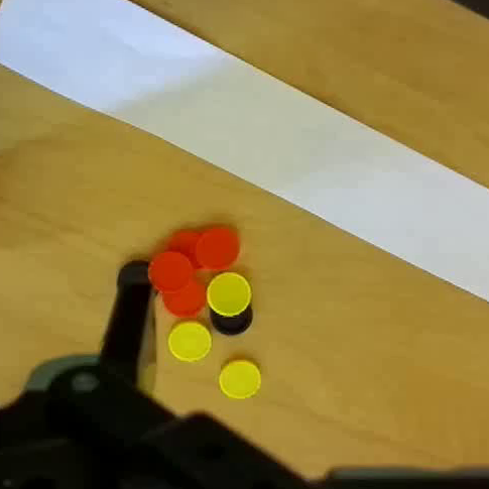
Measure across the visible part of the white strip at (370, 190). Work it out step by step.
Physical span ≈ 7.2 cm
Opposite edges: (348, 232), (396, 142)
Span in the image = sqrt((396 - 348)^2 + (232 - 142)^2) = 102 px
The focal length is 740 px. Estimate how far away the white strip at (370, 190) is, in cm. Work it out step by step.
Depth = focal length * physical span / span in the image = 740 * 7.2 / 102 = 52.2 cm
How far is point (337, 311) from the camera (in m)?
0.557
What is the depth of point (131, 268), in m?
0.530
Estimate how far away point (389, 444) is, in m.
0.598
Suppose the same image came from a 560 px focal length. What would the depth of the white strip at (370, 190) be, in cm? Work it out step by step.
Depth = focal length * physical span / span in the image = 560 * 7.2 / 102 = 39.5 cm
